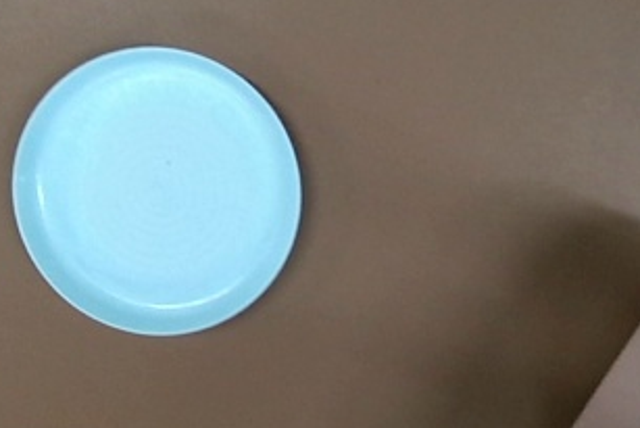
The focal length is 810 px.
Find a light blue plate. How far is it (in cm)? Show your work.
Location: (155, 161)
Edge pixels: (53, 88), (260, 294)
Size in pixels = √((260 - 53)² + (294 - 88)²) = 292 px
Physical size ≈ 18.6 cm
Depth = focal length · physical size / size in pixels = 810 · 18.6 / 292 = 51.6 cm
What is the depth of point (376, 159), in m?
0.526
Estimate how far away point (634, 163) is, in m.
0.520
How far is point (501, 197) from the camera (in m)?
0.527
